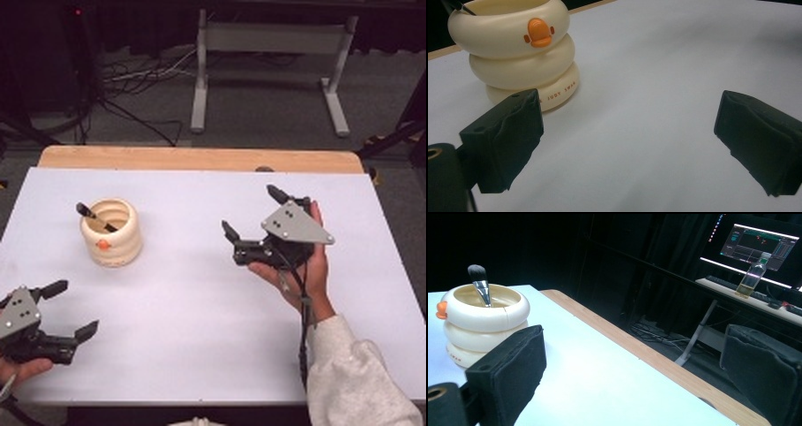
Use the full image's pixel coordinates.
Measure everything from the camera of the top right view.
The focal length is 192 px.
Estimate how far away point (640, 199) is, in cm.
13.5
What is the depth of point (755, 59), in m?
0.28
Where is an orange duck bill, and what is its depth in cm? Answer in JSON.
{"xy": [537, 32], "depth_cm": 15.2}
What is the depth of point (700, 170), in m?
0.15
